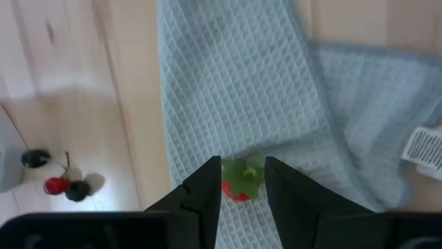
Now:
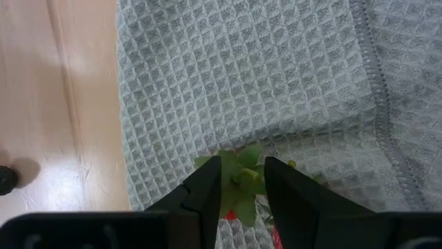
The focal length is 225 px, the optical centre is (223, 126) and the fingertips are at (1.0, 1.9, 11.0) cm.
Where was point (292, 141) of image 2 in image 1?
[280, 148]
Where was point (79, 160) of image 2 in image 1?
[135, 174]
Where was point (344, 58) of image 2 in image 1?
[307, 93]
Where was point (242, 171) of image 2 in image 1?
[250, 171]
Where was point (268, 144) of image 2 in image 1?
[265, 152]
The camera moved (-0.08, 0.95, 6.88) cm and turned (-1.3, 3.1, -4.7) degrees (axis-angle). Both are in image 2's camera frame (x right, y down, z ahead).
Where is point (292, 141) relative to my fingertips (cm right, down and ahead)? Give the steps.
In image 1: (280, 148)
Lens distortion: small
Corrected for the turn = (280, 148) rotated by (1.3, -3.1, 4.7) degrees = (265, 147)
Disparity in x = 265 - 292 = -27 px
Pixels from centre = 265 - 223 = 42 px
Depth = (focal length × move right - pixels from centre × move ahead) / disparity = (225 × (-0.08) - 42 × 6.88) / (-27) = (-18 - 288.96) / (-27) = -306.96 / (-27) = 11.4 cm
Right of the camera = (x - centre x) × depth / focal length = (292 - 223) × 11.4 / 225 = 3.5 cm
Down from the camera = (y - centre y) × depth / focal length = (141 - 126) × 11.4 / 225 = 0.8 cm
Offset = (right, down, depth) - fingertips = (3.5, 0.8, 11.4) - (1.0, 1.9, 11.0) = (2.5, -1.1, 0.4) cm
Is that point where the fingertips would close? maybe
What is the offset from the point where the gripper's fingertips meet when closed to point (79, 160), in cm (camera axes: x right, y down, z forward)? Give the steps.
In image 1: (135, 174)
Lens distortion: small
Corrected for the turn = (135, 174) rotated by (1.3, -3.1, 4.7) degrees = (118, 162)
Disparity in x = 118 - 79 = 39 px
Pixels from centre = 118 - 223 = -105 px
Depth = (focal length × move right - pixels from centre × move ahead) / disparity = (225 × (-0.08) - (-105) × 6.88) / 39 = (-18 - (-722.4)) / 39 = 704.4 / 39 = 18.1 cm
Right of the camera = (x - centre x) × depth / focal length = (79 - 223) × 18.1 / 225 = -11.6 cm
Down from the camera = (y - centre y) × depth / focal length = (160 - 126) × 18.1 / 225 = 2.7 cm
Offset = (right, down, depth) - fingertips = (-11.6, 2.7, 18.1) - (1.0, 1.9, 11.0) = (-12.6, 0.8, 7.1) cm
Is that point where the fingertips would close? no
